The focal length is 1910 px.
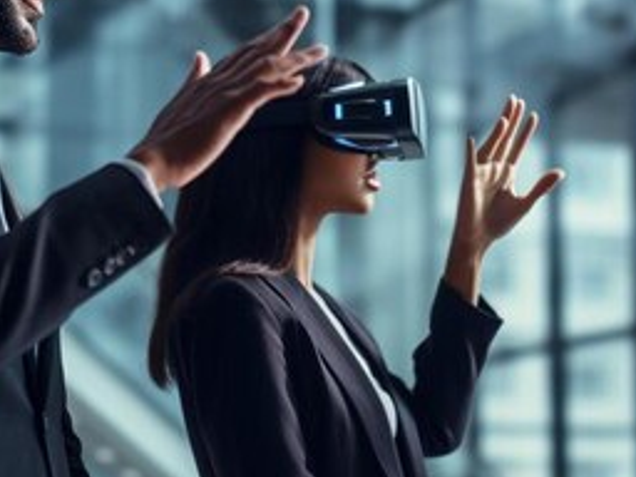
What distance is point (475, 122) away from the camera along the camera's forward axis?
15576 mm

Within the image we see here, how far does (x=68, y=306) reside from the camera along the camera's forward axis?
1.57m

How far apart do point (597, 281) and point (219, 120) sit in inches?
564

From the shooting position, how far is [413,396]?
2.58m

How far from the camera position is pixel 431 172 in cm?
1453

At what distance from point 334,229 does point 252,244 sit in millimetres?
10702

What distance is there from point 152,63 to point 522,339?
6.55 m

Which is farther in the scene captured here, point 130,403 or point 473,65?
point 473,65

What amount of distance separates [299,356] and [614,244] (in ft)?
45.3

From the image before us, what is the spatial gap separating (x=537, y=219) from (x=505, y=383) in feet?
4.71

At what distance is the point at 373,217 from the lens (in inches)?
549

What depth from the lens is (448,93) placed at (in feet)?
51.0

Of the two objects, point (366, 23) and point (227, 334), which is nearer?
point (227, 334)

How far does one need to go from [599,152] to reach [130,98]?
260 inches

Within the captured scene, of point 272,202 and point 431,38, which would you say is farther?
point 431,38

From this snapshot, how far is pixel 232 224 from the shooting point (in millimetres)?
2313

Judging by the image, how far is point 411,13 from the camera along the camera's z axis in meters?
14.7

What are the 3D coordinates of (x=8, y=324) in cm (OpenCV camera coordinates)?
(-25, 7, 153)

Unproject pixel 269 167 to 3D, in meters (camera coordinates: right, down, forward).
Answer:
(-0.06, -0.09, 2.33)

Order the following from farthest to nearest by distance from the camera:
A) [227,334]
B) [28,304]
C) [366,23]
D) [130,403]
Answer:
[366,23] → [130,403] → [227,334] → [28,304]

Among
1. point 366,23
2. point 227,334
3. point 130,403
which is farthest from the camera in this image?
point 366,23

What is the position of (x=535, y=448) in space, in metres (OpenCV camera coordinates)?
(1.82, 1.76, 15.93)

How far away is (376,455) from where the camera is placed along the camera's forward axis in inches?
87.2
